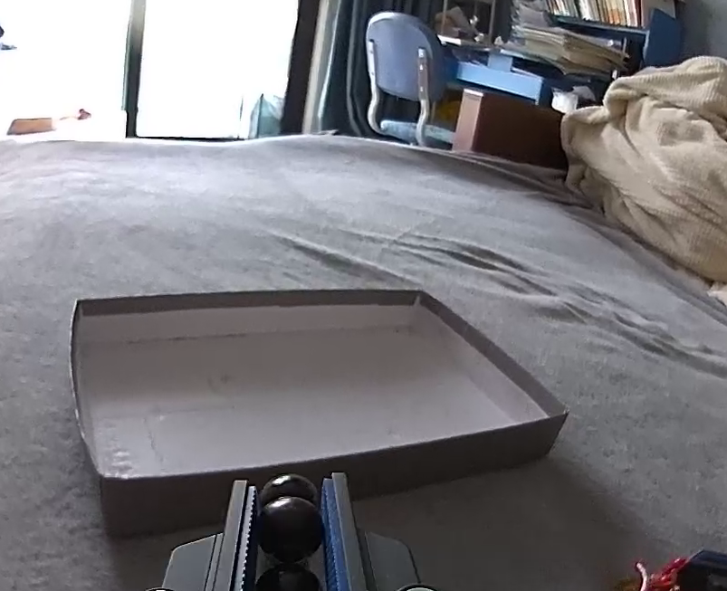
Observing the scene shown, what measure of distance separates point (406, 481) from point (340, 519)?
0.205 meters

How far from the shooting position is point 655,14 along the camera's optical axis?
4.841ft

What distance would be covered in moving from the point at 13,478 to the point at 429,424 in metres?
0.263

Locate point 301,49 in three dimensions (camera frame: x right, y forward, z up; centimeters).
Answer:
(-27.4, 255.2, 122.0)

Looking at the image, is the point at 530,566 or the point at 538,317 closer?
the point at 530,566

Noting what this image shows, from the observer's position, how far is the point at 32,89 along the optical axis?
8.000ft

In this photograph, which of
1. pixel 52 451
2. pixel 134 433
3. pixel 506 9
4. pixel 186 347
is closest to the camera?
pixel 52 451

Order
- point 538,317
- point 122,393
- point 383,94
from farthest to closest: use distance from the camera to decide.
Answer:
point 383,94 > point 538,317 > point 122,393

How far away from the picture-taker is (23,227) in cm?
54.2

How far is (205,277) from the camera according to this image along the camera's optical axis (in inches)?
20.04

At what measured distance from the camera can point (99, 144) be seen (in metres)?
0.948

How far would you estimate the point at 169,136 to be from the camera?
2666 millimetres

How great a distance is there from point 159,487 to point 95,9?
292.8 cm

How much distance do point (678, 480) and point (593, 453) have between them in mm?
79

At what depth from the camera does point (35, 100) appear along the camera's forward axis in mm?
2463

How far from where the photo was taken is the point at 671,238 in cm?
104.4

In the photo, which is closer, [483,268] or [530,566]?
[530,566]

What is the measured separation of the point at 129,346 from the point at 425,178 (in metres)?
0.849

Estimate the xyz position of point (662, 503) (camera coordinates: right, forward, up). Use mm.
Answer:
(214, 331, -136)

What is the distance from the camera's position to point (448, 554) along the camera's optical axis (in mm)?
260

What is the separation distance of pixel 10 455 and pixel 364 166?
931 mm

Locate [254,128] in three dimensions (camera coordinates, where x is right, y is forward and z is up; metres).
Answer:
(-0.523, 2.675, 0.848)

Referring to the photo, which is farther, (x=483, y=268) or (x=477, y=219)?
(x=477, y=219)
